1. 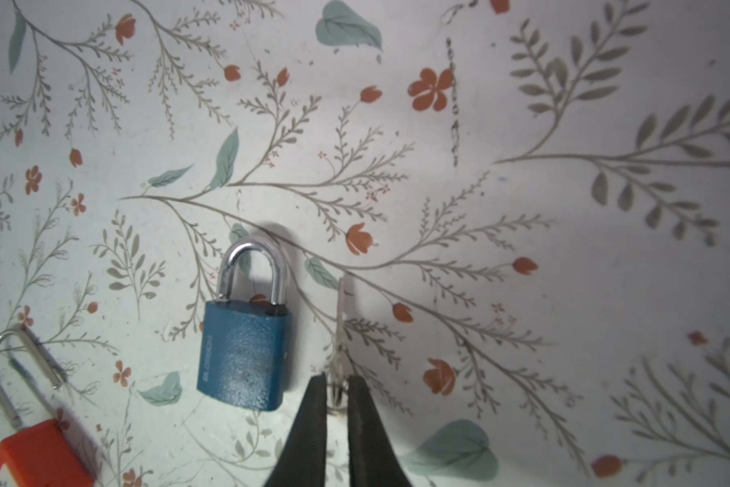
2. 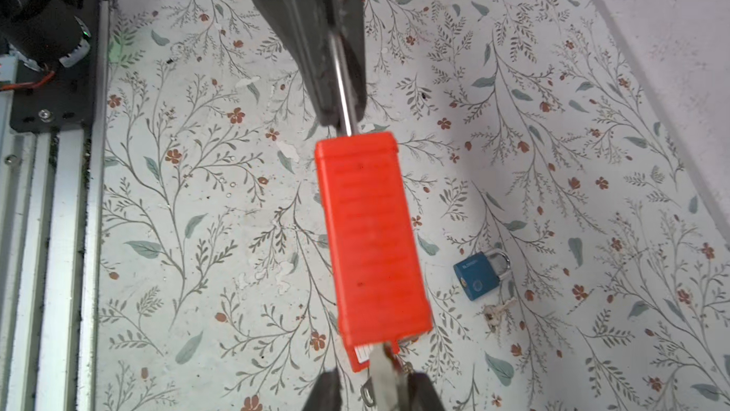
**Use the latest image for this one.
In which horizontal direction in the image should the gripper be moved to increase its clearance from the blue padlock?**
left

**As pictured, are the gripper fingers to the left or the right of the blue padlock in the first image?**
right

